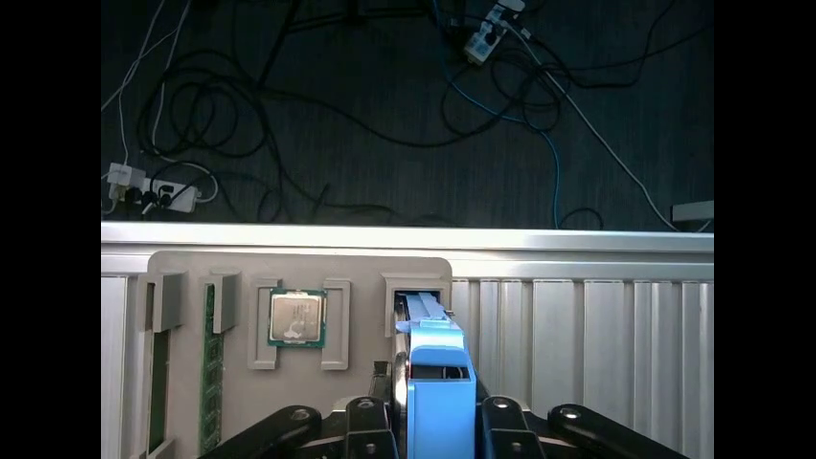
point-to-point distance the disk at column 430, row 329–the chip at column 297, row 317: 13.7 cm
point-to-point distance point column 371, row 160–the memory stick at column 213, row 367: 88.9 cm
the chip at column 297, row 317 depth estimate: 24.8 cm
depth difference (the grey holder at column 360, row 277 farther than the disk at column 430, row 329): 12.5 cm
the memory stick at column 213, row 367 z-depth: 24.2 cm
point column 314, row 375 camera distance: 25.7 cm
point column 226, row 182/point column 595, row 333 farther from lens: point column 226, row 182
